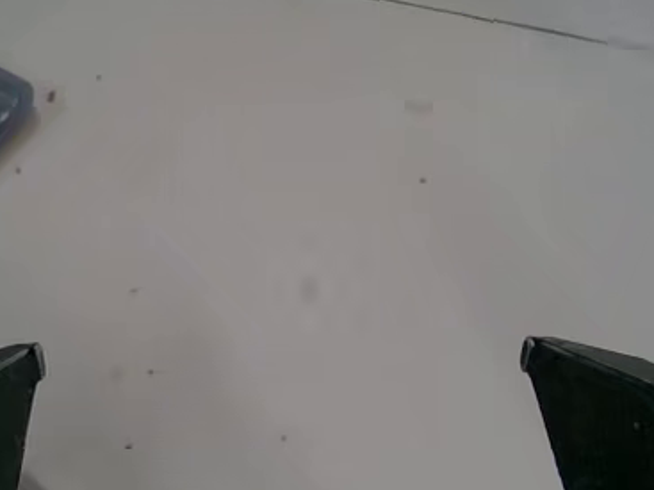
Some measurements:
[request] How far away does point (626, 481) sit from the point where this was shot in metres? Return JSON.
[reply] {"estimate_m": 0.079}
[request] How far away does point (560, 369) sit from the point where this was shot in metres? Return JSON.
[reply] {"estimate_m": 0.098}
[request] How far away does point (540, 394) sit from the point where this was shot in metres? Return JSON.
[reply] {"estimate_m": 0.104}
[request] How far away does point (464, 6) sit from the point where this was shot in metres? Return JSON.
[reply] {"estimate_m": 0.375}
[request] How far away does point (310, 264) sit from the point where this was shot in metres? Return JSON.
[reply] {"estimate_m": 0.292}
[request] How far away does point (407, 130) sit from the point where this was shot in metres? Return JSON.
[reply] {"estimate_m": 0.330}
